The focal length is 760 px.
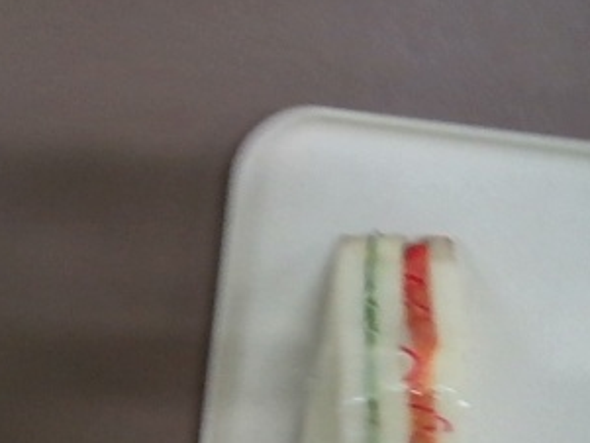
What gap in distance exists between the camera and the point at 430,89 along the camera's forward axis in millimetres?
331

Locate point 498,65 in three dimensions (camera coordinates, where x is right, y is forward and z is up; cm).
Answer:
(8.4, 33.0, 6.4)

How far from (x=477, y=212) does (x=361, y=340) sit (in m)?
0.09

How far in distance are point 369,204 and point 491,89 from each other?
0.227ft

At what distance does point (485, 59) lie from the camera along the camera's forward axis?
1.080ft

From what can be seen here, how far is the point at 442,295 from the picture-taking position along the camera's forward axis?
30.8cm

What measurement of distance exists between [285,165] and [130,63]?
7.9 cm

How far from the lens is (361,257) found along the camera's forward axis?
12.38 inches

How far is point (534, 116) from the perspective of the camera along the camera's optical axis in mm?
333

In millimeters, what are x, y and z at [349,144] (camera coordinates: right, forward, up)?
(23, 333, 33)

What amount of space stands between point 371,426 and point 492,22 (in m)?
0.17

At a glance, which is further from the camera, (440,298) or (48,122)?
(48,122)

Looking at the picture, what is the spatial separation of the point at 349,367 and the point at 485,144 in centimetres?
11.5

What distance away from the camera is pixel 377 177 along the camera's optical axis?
0.34 m

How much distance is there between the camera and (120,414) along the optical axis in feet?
1.16

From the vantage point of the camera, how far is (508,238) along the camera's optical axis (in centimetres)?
34.1

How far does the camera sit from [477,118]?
33.3 cm

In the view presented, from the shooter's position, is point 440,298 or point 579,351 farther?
point 579,351

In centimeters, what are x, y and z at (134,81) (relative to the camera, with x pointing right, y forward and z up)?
(-6.9, 32.8, 6.0)

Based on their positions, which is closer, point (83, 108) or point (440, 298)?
point (440, 298)

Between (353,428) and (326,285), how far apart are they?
0.258 feet
